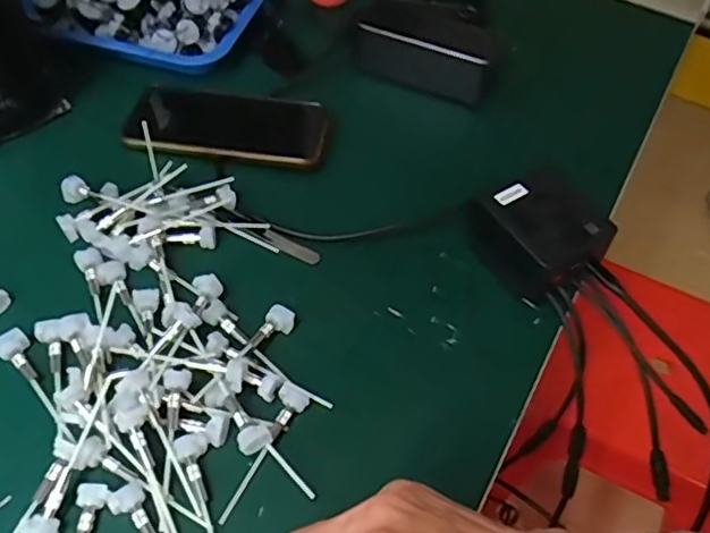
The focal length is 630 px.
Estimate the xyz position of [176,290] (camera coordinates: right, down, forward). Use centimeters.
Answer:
(-12.2, 1.7, 43.1)

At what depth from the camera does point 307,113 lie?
564 mm

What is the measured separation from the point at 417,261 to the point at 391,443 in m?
0.15

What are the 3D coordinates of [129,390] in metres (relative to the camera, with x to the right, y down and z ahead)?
(-0.130, 0.072, 0.363)

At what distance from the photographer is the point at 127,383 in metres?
0.36

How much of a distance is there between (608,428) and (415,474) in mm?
407

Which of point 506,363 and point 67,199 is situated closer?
point 506,363

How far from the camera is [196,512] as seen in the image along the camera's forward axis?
0.34m

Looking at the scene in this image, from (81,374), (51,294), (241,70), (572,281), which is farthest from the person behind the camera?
(241,70)

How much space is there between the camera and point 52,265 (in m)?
0.43

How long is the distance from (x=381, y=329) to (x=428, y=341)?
33 millimetres

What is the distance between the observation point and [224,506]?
13.75 inches

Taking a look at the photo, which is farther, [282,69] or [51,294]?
[282,69]

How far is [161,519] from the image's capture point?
338 millimetres

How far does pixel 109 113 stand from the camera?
552 millimetres

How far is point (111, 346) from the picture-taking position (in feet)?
1.27

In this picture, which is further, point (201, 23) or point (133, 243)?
point (201, 23)

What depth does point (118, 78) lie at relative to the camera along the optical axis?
0.56 metres

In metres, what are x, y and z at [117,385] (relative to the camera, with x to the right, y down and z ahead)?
(-0.138, 0.069, 0.366)

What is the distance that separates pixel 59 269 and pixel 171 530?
7.78 inches

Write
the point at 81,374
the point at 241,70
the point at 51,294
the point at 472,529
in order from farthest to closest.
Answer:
the point at 241,70 > the point at 51,294 > the point at 81,374 > the point at 472,529

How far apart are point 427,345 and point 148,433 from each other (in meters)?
0.19

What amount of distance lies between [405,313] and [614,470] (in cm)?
43.2
